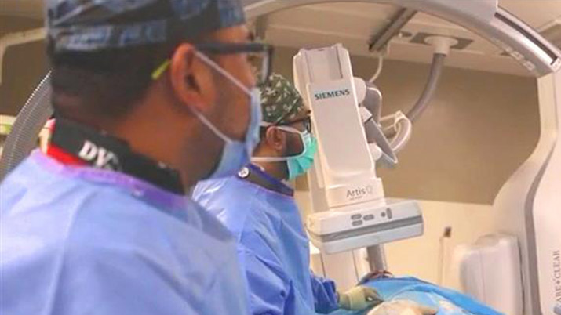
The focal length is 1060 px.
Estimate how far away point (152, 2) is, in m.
1.34
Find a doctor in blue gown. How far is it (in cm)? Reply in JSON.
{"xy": [289, 267], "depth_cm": 233.9}
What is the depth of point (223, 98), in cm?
142.1
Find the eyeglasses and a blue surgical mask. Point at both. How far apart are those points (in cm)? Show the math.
Eyeglasses: pixel (227, 48), depth ≈ 141.1 cm
Blue surgical mask: pixel (232, 146), depth ≈ 144.1 cm
Difference across the image ≈ 12.9 cm
Depth difference = 144.1 − 141.1 = 3.0 cm
Distance = √(difference across the image² + depth difference²) = √(12.9² + 3.0²) = 13.2 cm
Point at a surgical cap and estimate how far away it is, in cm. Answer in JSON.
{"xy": [280, 99], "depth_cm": 240.9}
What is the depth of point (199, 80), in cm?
139.1
